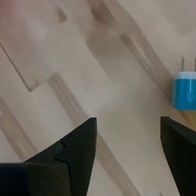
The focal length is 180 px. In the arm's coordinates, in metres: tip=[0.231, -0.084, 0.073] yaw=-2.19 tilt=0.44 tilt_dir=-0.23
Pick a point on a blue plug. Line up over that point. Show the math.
Blue plug: pixel (188, 89)
Where the gripper would land: (139, 116)
Error right in the image ≈ 0.045 m
Error up in the image ≈ 0.028 m
Image right, in the arm's axes = (cos(yaw), sin(yaw)) = (cos(-2.19), sin(-2.19)) = (-0.580, -0.814)
Image up, in the arm's axes = (-sin(yaw), cos(yaw)) = (0.814, -0.580)
Move = error right × image right + error up × image up = 0.045 × (-0.580, -0.814) + 0.028 × (0.814, -0.580) = (-0.003, -0.053) m
Goal = tip + move = (0.231, -0.084) + (-0.003, -0.053) = (0.228, -0.137) m
Distance to move = √((-0.003)² + (-0.053)²) = 0.053 m
Lined up to begin with (within 0.02 m)? 0.053 ≥ 0.02, so no
